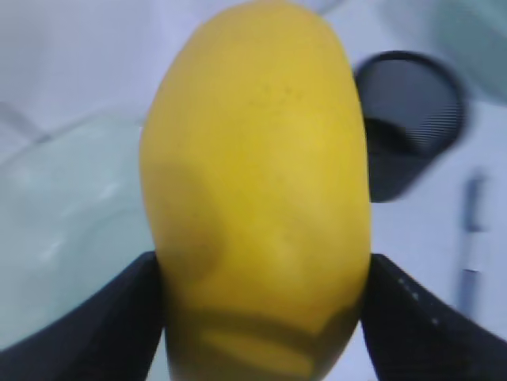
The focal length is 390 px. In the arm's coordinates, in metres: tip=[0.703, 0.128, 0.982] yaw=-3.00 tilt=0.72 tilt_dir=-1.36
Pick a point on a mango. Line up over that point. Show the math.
Mango: at (257, 191)
Going straight down, the gripper lands at: (260, 278)
Gap right in the picture ≈ 0.002 m
Gap up in the picture ≈ 0.014 m
Picture right, in the arm's axes = (cos(yaw), sin(yaw)) = (cos(-3.00), sin(-3.00)) = (-0.990, -0.141)
Picture up, in the arm's axes = (-sin(yaw), cos(yaw)) = (0.141, -0.990)
Move = gap right × picture right + gap up × picture up = 0.002 × (-0.990, -0.141) + 0.014 × (0.141, -0.990) = (0.000, -0.014) m
New position = tip + move = (0.703, 0.128) + (0.000, -0.014) = (0.703, 0.114) m
Distance to move = √(0.000² + (-0.014)²) = 0.014 m
Lined up to begin with (within 0.02 m)? 0.014 < 0.02, so yes
